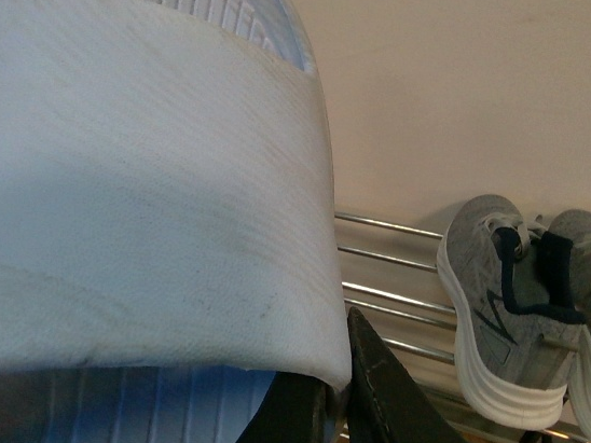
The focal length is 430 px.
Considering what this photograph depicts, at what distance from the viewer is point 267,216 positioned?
0.076 m

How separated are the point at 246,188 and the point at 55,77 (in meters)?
0.038

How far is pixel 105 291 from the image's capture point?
62mm

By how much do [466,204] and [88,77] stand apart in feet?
1.344

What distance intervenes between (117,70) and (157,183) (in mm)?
23

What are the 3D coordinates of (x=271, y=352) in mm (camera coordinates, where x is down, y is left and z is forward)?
(21, 4, 68)

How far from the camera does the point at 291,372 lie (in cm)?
6.9

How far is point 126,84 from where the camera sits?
0.248 feet

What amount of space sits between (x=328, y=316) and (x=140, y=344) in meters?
0.033

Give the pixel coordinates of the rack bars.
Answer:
[386, 296]

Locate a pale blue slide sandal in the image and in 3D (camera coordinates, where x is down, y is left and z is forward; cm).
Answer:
[137, 178], at (-0.7, 2.6, 7.0)

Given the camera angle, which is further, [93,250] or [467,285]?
[467,285]

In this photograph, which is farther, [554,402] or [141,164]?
[554,402]

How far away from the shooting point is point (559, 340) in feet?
0.911

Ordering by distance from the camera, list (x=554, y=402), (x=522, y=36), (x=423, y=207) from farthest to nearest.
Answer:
(x=423, y=207) > (x=522, y=36) > (x=554, y=402)

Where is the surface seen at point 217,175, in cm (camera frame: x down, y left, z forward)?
(-0.8, 1.3, 7.4)

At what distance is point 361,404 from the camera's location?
74mm

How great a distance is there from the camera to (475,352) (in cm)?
31.5

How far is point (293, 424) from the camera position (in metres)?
0.063
